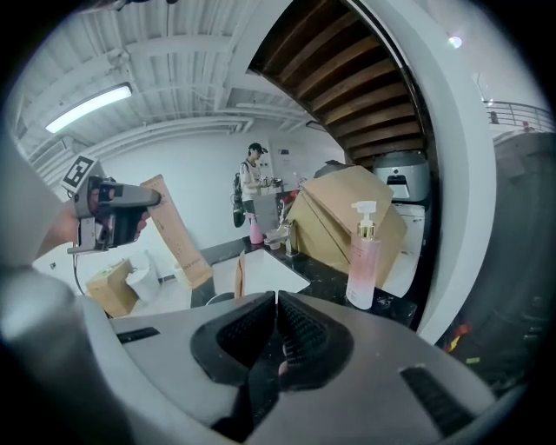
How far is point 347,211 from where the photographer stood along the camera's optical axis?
0.363 metres

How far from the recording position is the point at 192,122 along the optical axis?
5.050 feet

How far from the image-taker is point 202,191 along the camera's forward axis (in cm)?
216.6

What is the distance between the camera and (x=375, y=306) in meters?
0.256

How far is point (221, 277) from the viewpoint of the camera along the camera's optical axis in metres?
0.522

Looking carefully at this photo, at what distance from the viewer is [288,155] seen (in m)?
3.004

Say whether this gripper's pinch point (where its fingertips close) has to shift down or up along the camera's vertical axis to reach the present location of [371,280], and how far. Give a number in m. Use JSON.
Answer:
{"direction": "down", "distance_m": 0.070}

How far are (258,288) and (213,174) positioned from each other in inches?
95.26

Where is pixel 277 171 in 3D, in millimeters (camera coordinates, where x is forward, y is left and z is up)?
(2908, -3, 1256)

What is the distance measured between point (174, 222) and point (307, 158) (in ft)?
12.267

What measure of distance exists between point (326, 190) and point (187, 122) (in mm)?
2459

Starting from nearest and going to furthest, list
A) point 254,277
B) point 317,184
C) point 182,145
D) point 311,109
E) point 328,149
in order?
point 317,184 < point 254,277 < point 311,109 < point 182,145 < point 328,149

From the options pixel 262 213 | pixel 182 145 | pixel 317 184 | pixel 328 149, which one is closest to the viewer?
pixel 317 184

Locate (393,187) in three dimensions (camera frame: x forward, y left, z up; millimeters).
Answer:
(912, -1037, 342)

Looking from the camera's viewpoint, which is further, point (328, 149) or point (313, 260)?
point (328, 149)

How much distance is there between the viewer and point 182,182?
1.964 metres

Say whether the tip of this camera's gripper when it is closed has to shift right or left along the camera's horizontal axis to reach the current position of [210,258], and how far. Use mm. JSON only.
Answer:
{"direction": "left", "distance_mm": 382}

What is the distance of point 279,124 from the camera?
2.736 meters

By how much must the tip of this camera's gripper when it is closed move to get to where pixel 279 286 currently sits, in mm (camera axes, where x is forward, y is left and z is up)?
(329, -14, -161)

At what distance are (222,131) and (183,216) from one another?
1.765 m

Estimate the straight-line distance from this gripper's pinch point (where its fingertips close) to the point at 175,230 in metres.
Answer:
0.192

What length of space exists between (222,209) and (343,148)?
249.0 cm

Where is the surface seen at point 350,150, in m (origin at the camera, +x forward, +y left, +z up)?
(2.044, -1.354, 1.387)

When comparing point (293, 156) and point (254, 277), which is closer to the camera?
point (254, 277)

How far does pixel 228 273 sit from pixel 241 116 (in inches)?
99.96

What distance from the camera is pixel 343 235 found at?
383 mm

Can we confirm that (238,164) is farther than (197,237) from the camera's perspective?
Yes
